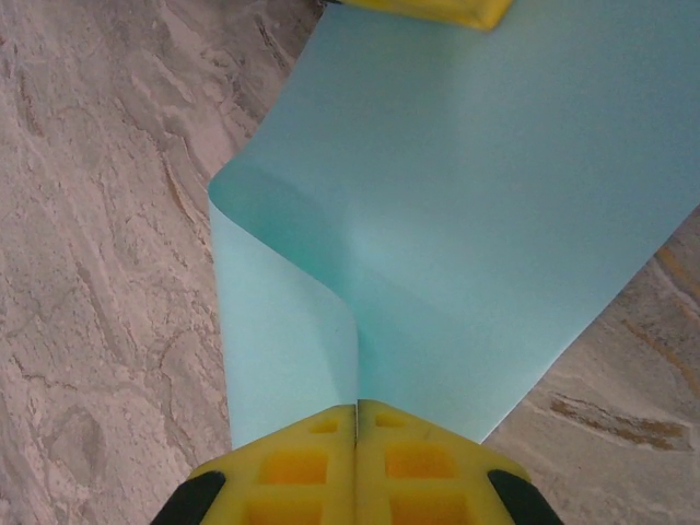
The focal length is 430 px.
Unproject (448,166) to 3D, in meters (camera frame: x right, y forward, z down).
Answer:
(0.023, 0.099, -0.022)

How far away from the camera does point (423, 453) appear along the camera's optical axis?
0.071 meters

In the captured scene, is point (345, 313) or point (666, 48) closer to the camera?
point (666, 48)

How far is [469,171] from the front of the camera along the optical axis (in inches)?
3.80

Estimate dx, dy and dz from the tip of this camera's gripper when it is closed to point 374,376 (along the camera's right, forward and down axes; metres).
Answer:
(0.005, 0.014, -0.007)

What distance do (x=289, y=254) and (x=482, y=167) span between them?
0.056 m

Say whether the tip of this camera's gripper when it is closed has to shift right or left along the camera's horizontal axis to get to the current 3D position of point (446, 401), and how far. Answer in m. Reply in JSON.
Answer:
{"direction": "right", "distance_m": 0.021}

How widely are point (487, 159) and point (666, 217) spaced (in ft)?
0.119

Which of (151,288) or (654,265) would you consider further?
(151,288)

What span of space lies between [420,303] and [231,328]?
59 millimetres

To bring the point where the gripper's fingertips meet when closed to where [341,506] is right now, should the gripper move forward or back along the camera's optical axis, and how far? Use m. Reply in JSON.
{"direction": "back", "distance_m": 0.038}

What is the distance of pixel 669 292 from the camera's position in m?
0.082

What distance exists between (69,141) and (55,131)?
11 millimetres

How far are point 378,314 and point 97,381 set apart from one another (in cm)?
11.9

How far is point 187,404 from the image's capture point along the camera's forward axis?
139 mm

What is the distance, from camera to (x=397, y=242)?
0.105 metres

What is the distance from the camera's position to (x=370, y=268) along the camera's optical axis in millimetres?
108

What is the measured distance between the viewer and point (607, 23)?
0.277ft

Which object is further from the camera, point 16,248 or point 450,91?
point 16,248

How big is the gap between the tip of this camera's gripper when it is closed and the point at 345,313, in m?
0.029

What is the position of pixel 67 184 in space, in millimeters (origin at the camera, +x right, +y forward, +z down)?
(-114, 169, -31)

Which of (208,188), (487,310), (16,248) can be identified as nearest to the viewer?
(487,310)

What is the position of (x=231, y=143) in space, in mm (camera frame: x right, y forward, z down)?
(-37, 131, -37)

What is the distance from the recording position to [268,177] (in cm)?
12.3

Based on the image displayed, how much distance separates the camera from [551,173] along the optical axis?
8.9cm

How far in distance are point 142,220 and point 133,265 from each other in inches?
0.64

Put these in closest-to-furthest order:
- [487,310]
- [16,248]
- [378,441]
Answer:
[378,441] → [487,310] → [16,248]
